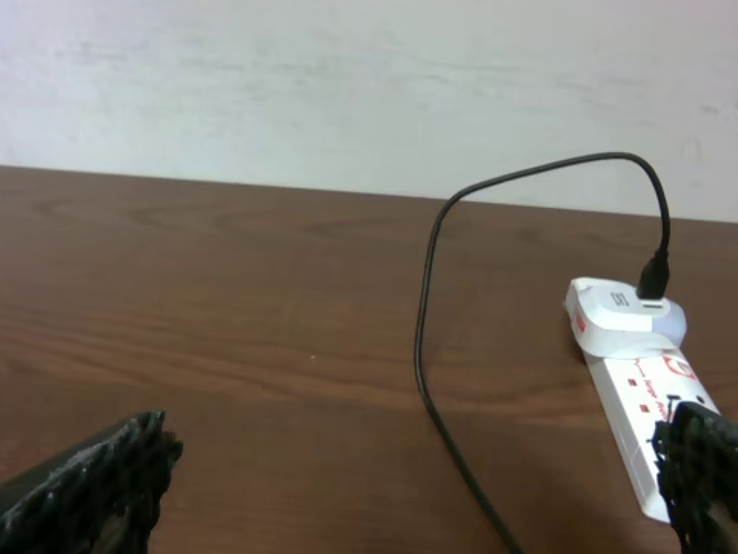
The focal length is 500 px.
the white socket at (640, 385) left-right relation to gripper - Right
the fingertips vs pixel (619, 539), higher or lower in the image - Higher
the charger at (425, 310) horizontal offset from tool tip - Right: 1.5 centimeters
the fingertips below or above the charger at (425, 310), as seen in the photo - Below
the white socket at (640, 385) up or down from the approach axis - Down
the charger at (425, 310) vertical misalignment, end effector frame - Down: 12.5 centimeters
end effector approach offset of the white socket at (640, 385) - 18.9 centimeters
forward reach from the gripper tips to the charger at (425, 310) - 28.9 centimeters
